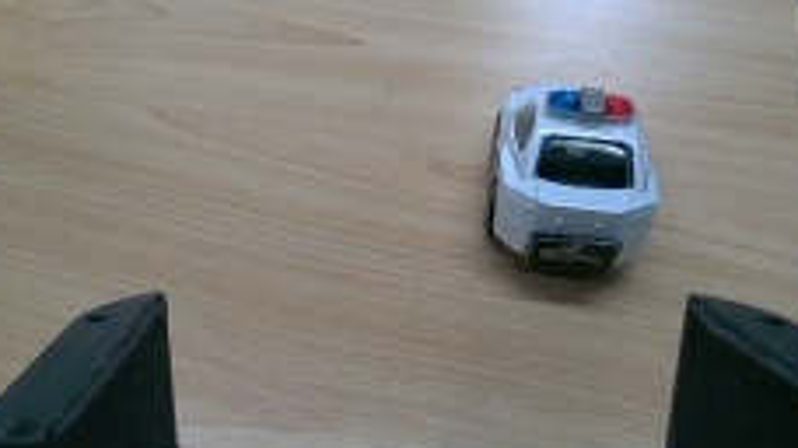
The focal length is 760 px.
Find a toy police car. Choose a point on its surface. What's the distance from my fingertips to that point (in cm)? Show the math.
Where the fingertips would meet: pixel (415, 358), depth ≈ 11.2 cm
Toy police car: pixel (575, 190), depth ≈ 18.4 cm
Forward = object depth − fingertip depth = 18.4 − 11.2 = 7.2 cm
Right of the fingertips ≈ 4.5 cm
Down from the fingertips ≈ -3.5 cm
Distance = √(forward² + right² + down²) = √(7.2² + 4.5² + (-3.5)²) = 9.2 cm
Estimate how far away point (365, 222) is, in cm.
21.5
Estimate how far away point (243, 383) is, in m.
0.186
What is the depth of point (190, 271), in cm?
20.6
